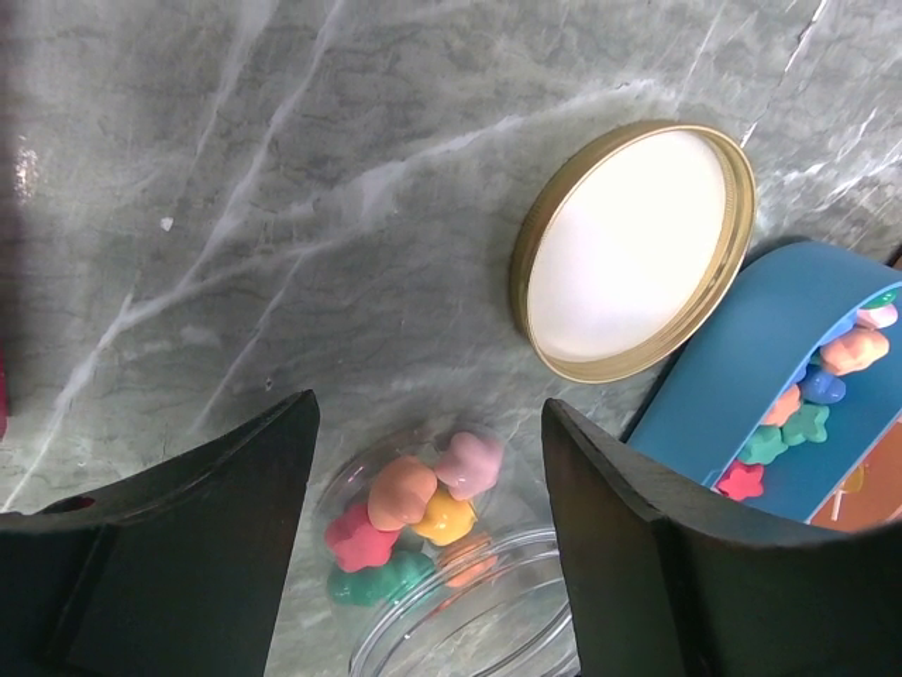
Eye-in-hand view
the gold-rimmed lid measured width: 0.084m
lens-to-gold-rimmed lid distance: 0.176m
